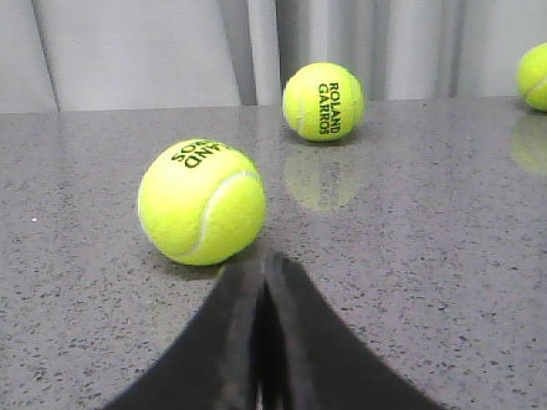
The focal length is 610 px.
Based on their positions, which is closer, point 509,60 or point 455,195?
point 455,195

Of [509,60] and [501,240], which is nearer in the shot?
[501,240]

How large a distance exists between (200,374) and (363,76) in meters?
0.625

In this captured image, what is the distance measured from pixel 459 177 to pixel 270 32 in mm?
282

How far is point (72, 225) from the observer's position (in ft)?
1.283

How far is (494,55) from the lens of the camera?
649 millimetres

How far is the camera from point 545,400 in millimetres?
238

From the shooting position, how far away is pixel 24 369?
264mm

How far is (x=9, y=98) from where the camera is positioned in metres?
0.648

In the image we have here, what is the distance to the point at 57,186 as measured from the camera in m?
0.454

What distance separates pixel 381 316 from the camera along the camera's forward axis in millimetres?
290

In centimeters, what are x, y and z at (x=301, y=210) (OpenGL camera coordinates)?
(1.8, -0.4, -40.2)

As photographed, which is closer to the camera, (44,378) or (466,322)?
(44,378)

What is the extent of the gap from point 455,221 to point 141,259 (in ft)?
0.624

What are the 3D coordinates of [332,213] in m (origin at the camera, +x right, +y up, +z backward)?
(0.038, -0.005, -0.396)

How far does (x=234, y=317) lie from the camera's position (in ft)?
0.312

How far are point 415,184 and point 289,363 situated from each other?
36.6 cm
